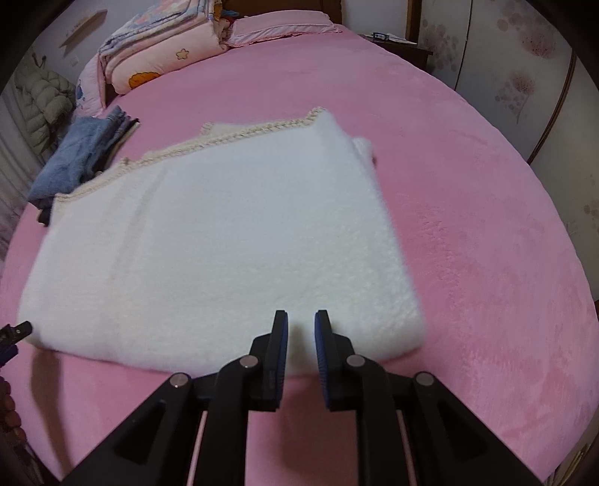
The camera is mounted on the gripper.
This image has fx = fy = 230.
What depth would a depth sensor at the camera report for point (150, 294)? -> It's about 6.0 inches away.
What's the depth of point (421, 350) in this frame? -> It's about 5.5 inches away.
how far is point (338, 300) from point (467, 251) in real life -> About 5.7 inches.
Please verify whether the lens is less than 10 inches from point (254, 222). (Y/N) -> Y.
